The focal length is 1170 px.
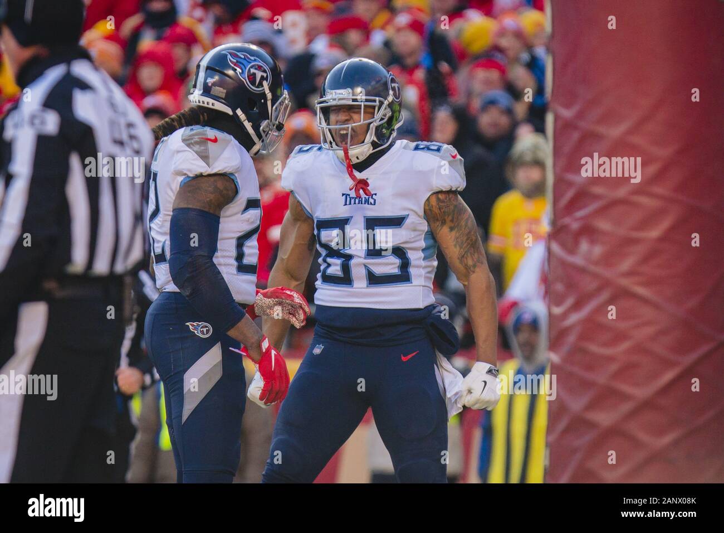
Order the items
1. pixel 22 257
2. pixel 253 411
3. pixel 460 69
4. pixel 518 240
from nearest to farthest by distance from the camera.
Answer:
1. pixel 22 257
2. pixel 253 411
3. pixel 518 240
4. pixel 460 69

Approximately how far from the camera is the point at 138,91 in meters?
9.91

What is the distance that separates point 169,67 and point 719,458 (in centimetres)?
659

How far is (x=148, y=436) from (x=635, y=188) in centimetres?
332

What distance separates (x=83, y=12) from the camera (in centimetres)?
403

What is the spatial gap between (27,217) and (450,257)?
1.69m

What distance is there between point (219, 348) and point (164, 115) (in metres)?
4.88

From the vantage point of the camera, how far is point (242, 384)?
4246 mm

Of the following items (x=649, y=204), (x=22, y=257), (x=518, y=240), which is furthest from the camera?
(x=518, y=240)

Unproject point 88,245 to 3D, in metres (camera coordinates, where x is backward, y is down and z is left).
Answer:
(-3.82, -0.07, 0.90)

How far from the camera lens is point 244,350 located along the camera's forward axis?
4.42 metres

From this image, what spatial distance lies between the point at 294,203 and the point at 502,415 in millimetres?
2291

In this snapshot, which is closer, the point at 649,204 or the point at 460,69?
the point at 649,204

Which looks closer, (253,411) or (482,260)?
(482,260)

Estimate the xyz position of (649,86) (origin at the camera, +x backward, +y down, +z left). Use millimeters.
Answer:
(-4336, -670, -1068)

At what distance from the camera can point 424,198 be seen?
179 inches

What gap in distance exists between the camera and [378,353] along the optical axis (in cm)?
449

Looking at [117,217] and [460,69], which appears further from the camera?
[460,69]

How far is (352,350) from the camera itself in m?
4.52

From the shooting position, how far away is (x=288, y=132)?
25.1 ft

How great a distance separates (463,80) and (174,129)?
488cm

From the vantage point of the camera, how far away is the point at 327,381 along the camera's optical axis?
14.7 feet
